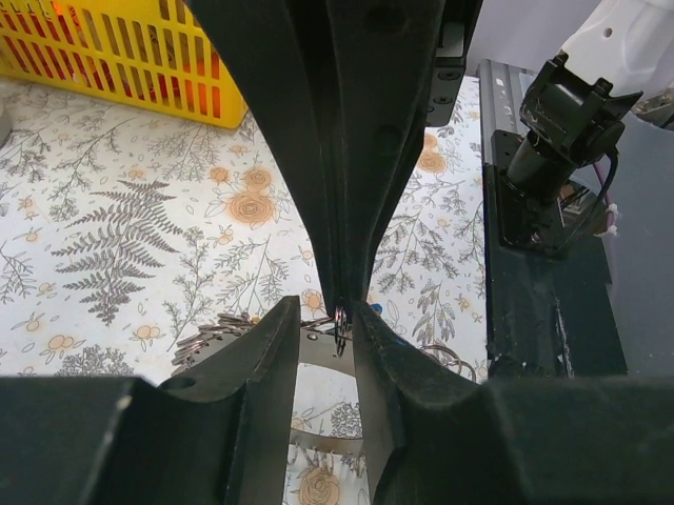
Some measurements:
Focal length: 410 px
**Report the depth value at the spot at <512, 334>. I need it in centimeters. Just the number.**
35.8

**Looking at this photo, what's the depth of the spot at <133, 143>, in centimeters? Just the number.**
43.5

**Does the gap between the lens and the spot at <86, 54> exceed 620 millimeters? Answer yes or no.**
no

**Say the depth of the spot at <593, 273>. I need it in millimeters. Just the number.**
415

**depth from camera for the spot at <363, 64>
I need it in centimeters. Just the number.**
8.9

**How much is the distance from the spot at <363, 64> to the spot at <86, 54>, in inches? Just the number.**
17.3

